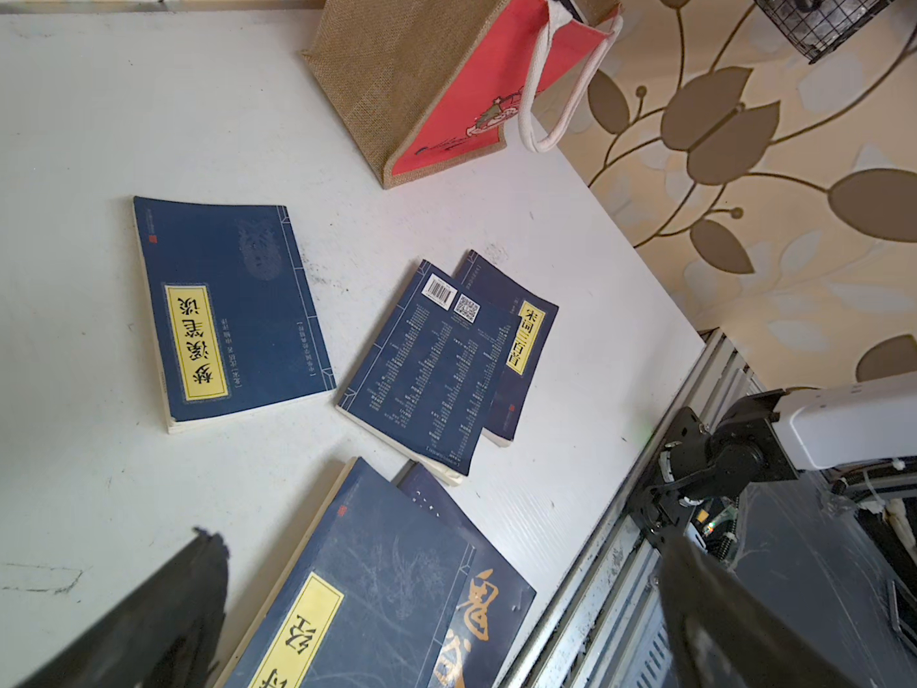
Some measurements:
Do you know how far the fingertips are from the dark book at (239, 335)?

roughly 31.9 cm

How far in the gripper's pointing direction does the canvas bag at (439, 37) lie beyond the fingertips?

roughly 42.5 cm

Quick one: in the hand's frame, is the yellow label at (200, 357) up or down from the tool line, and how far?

down: 9.5 cm

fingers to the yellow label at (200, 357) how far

roughly 30.9 cm

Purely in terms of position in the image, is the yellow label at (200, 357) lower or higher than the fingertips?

higher

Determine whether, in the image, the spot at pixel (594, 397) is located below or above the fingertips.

above

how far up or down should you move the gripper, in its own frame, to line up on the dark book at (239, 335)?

down: 9.3 cm

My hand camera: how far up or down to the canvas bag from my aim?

up: 11.9 cm

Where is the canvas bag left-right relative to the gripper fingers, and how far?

left: 0.4 cm

